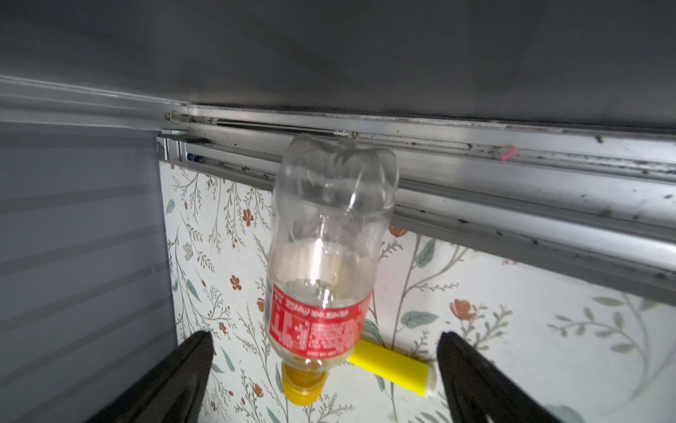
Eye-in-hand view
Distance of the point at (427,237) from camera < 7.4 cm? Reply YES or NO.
NO
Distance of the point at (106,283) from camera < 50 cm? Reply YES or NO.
YES
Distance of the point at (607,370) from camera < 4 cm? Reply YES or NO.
NO
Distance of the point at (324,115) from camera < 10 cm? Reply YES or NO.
NO
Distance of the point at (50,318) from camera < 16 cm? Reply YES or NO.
NO
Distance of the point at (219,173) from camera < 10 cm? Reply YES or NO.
NO
